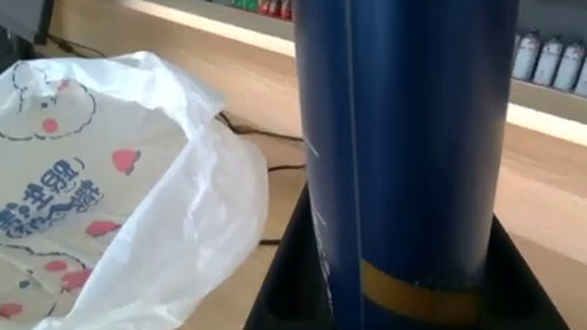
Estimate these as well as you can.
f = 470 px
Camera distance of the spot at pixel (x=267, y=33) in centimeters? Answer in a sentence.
The depth of the spot at pixel (x=267, y=33) is 58.2 centimeters.

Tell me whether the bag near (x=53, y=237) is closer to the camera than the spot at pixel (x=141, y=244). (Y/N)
N

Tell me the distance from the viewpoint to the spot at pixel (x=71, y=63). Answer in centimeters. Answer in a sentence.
The camera is separated from the spot at pixel (x=71, y=63) by 44.3 centimeters.

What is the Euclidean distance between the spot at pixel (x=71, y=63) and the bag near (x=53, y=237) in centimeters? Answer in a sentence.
The estimated distance from the bag near (x=53, y=237) to the spot at pixel (x=71, y=63) is 15.8 centimeters.

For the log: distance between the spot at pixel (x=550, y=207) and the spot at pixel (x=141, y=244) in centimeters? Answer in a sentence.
The segment joining the spot at pixel (x=550, y=207) and the spot at pixel (x=141, y=244) has a length of 40.8 centimeters.

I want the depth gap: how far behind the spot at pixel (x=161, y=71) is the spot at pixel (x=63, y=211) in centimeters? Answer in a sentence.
Relative to the camera, the spot at pixel (x=63, y=211) is deeper than the spot at pixel (x=161, y=71) by 6.6 centimeters.

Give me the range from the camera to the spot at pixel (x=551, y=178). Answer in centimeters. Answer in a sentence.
Looking through the camera, the spot at pixel (x=551, y=178) is about 46.7 centimeters away.

